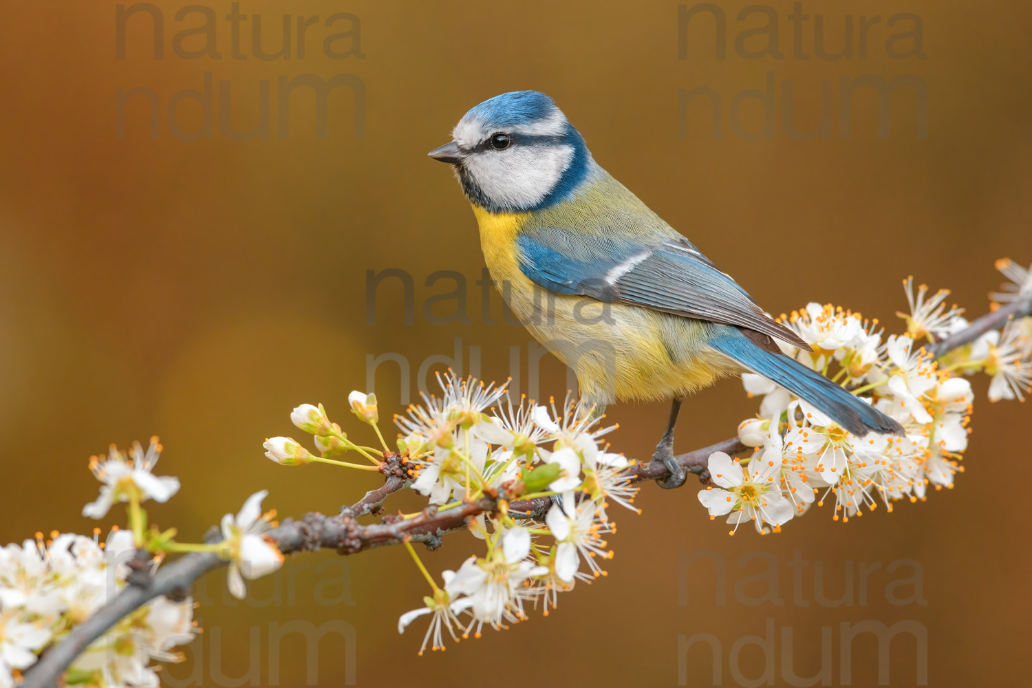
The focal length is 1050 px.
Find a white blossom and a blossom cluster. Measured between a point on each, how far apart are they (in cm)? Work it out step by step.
White blossom: at (249, 545), depth: about 20.2 cm
Blossom cluster: at (501, 473), depth: about 24.5 cm
Gap across the image: about 4.9 cm
Depth gap = 24.5 - 20.2 = 4.3 cm
Straight-line distance = sqrt(gap across the image^2 + depth gap^2) = sqrt(4.9^2 + 4.3^2) = 6.5 cm
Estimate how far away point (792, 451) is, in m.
0.272
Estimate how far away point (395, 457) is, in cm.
26.1
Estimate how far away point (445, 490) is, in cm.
24.6
